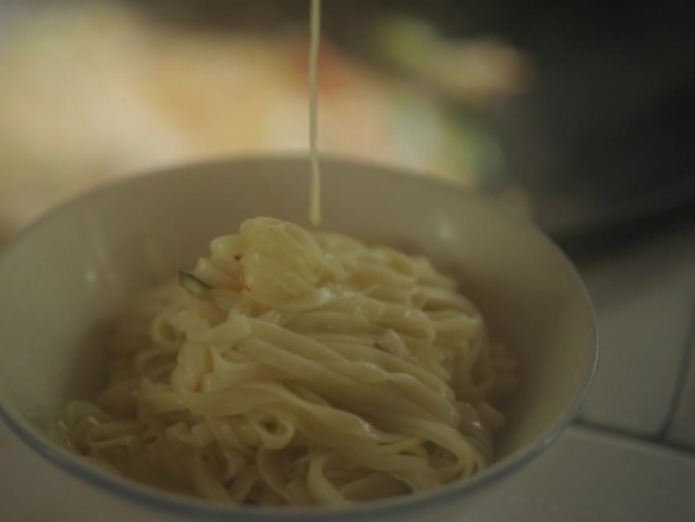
Straight-line distance, the white ceramic bowl near x=211, y=203 to the pile of noodles near x=296, y=376?
Answer: 89 millimetres
Does the camera see the pile of noodles near x=296, y=376 from a shorter distance than the bowl rim near x=274, y=511?
Answer: nope
The surface at x=211, y=405 and the surface at x=613, y=392: which is further from the camera?
Answer: the surface at x=613, y=392
Which would the camera see as farther away: the white ceramic bowl near x=211, y=203 or the surface at x=581, y=47?
Answer: the surface at x=581, y=47
The surface at x=286, y=94 — depth?
Answer: 602 millimetres
